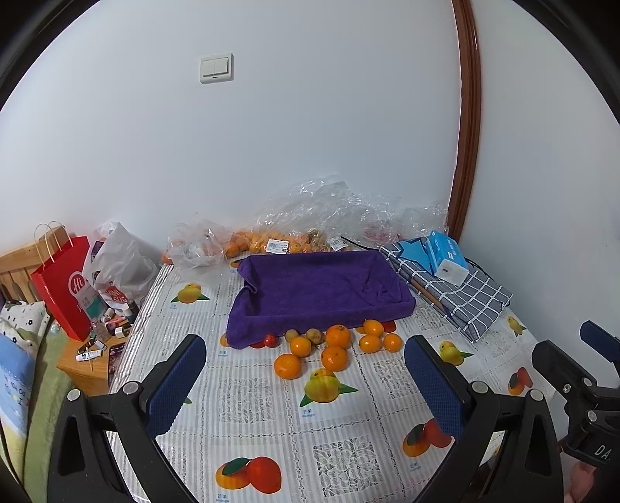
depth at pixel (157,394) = 0.06 m.
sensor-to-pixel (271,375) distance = 0.34 m.
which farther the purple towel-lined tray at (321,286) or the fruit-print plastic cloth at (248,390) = The purple towel-lined tray.
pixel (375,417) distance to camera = 0.27 m.
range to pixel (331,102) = 0.53 m.
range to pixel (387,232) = 0.68 m.
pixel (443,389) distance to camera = 0.07 m.
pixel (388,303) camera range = 0.47 m.
